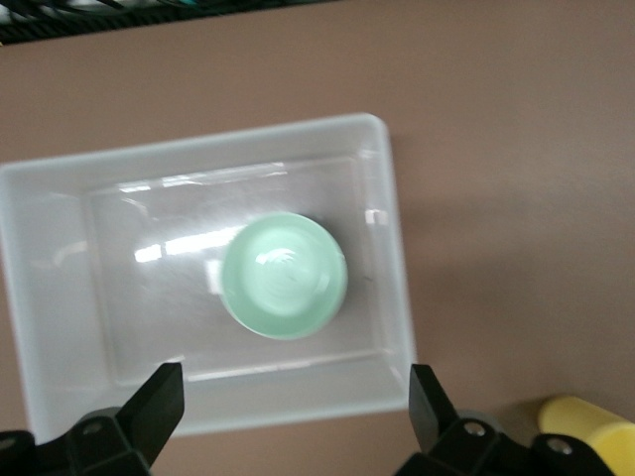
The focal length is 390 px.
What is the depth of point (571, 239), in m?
0.41
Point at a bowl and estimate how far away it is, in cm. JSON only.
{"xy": [283, 275], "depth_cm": 40.7}
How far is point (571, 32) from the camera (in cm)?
39.9
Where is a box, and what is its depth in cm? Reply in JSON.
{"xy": [296, 382], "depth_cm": 38.4}
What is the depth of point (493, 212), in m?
0.41
